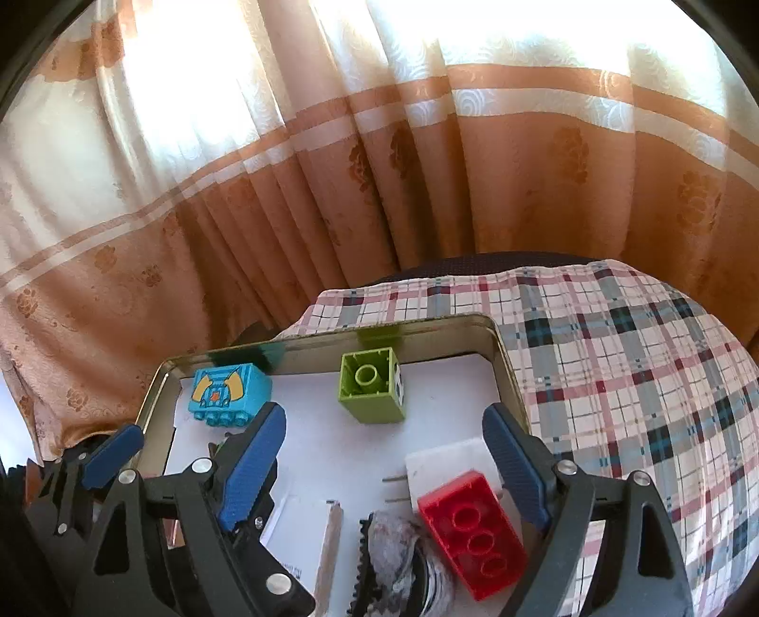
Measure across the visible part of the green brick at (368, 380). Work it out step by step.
True size: about 4.7 cm
Edges: (365, 350), (374, 424)
Size in pixels = sqrt((374 - 365)^2 + (424 - 350)^2) = 75 px
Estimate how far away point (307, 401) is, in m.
0.207
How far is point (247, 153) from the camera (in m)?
0.486
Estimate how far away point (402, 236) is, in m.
0.479
